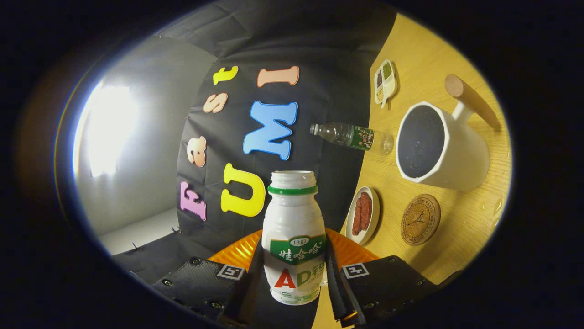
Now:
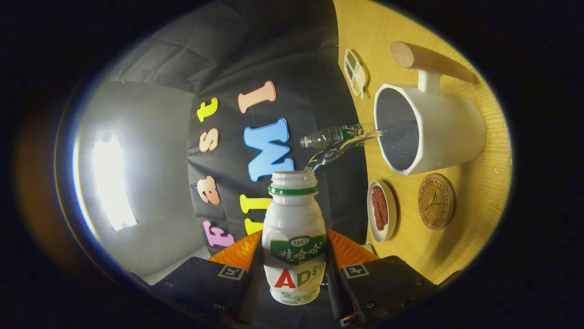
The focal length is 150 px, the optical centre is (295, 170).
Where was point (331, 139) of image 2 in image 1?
[339, 134]
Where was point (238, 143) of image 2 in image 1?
[243, 113]
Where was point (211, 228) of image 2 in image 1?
[187, 191]
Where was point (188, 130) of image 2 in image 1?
[198, 89]
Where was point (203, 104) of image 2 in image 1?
[223, 69]
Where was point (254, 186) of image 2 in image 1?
[244, 158]
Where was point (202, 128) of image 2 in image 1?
[213, 90]
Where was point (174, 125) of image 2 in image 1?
[187, 82]
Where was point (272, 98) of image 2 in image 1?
[293, 81]
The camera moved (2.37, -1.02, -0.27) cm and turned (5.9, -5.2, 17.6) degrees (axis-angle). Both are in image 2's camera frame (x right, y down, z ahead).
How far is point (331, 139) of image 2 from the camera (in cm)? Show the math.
Match in image 1: (339, 134)
Lens distortion: too large to triangulate
Depth ≈ 30.3 cm
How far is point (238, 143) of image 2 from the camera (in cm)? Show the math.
Match in image 1: (243, 113)
Lens distortion: too large to triangulate
Depth ≈ 86.3 cm
